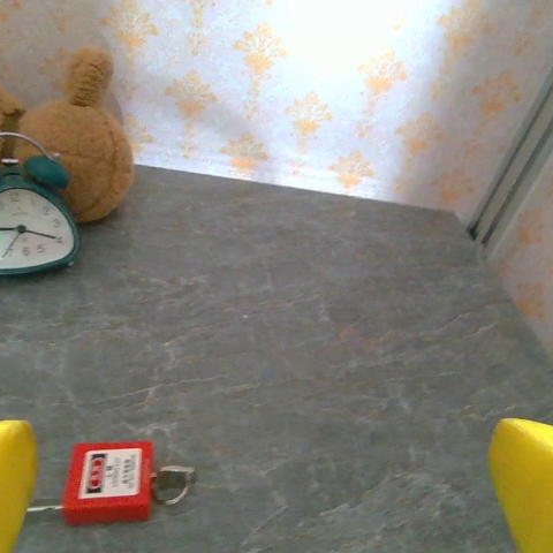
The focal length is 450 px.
the small red-headed key at (113, 483) from fingertips, gripper axes: left by 8.3 cm, down by 14.0 cm and forward by 10.3 cm
